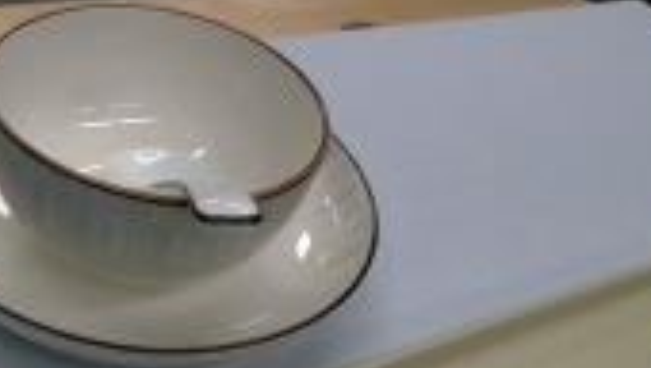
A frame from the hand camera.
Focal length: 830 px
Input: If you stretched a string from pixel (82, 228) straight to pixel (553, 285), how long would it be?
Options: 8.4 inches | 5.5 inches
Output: 8.4 inches
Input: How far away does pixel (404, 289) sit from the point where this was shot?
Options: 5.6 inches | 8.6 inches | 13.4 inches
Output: 13.4 inches
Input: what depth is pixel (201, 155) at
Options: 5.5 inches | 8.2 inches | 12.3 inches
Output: 12.3 inches
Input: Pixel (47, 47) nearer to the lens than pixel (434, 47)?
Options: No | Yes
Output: Yes
